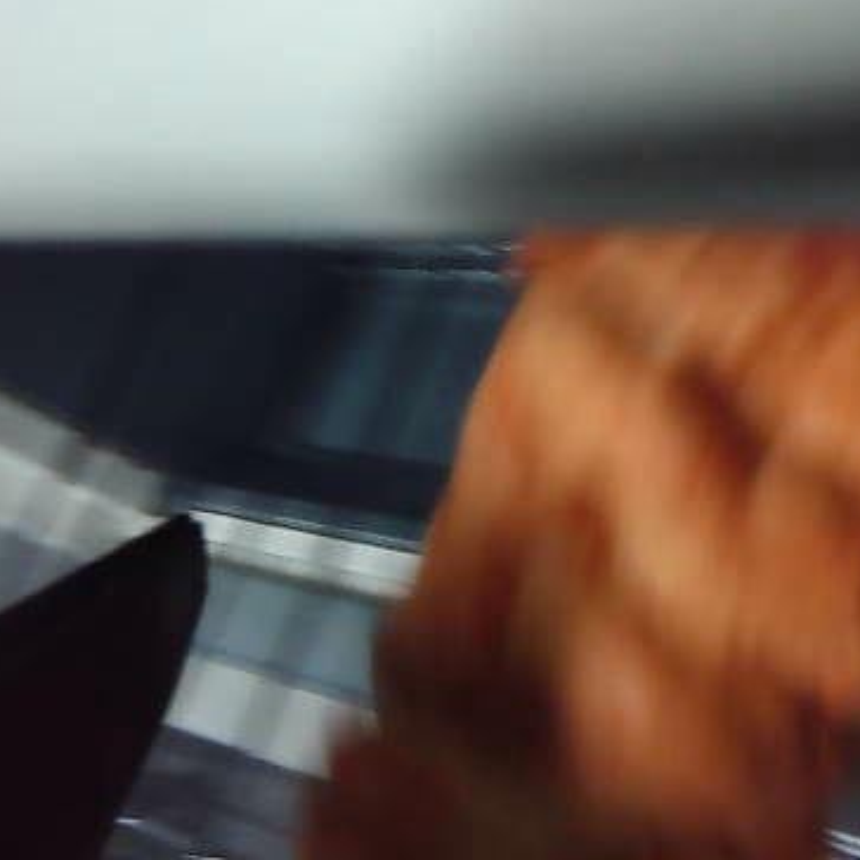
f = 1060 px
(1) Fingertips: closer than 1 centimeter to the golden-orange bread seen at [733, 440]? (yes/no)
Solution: No.
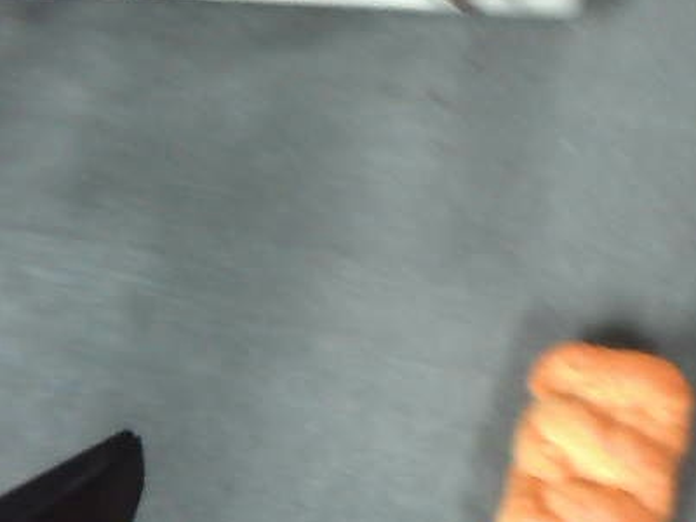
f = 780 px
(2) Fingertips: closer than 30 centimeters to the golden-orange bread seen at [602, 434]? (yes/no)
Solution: Yes.
